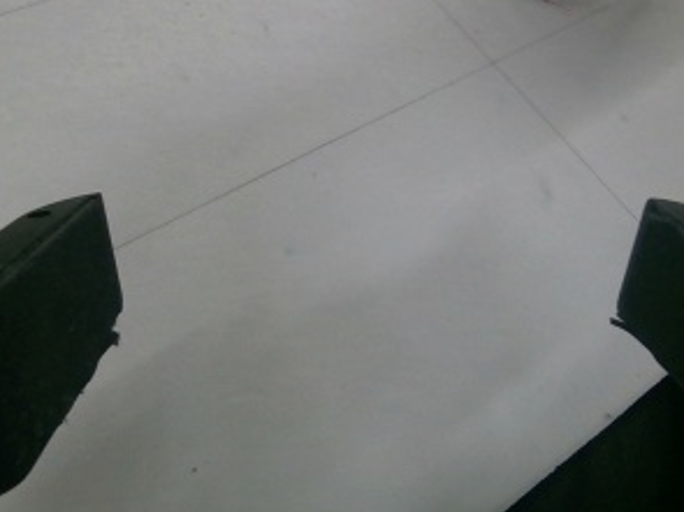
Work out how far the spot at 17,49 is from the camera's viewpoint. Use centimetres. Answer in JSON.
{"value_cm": 15.0}

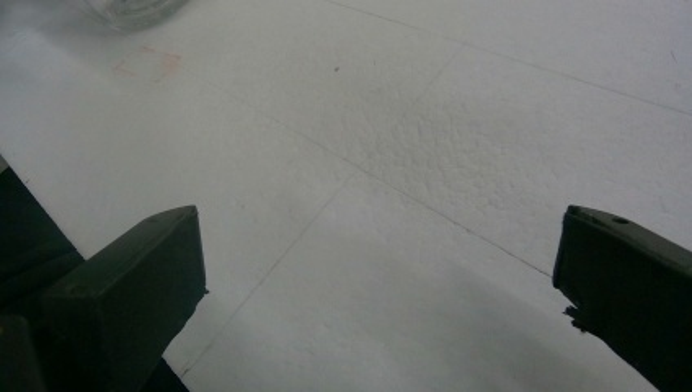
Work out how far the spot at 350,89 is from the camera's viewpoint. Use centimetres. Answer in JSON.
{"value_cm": 19.1}

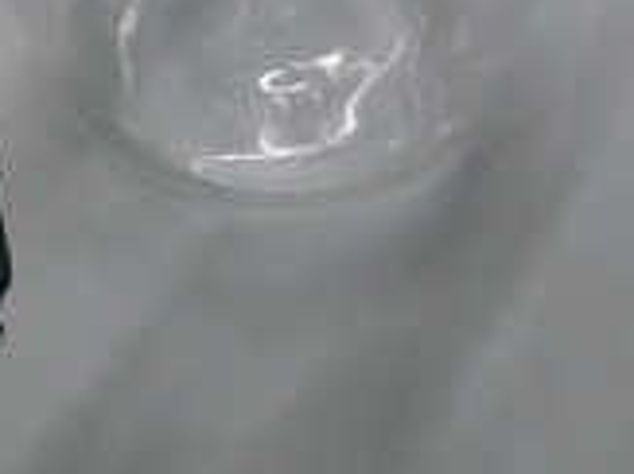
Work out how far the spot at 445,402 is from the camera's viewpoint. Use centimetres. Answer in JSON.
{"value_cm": 13.3}

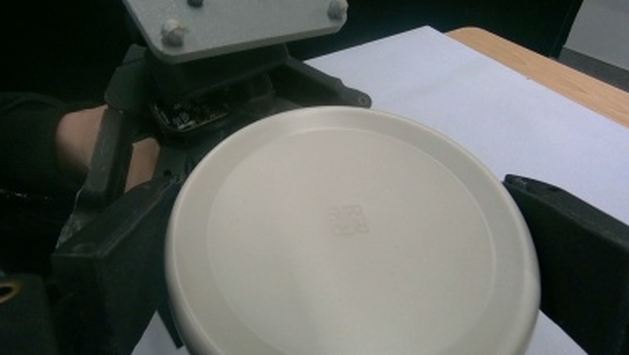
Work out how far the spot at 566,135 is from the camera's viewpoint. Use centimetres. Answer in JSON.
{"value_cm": 36.3}

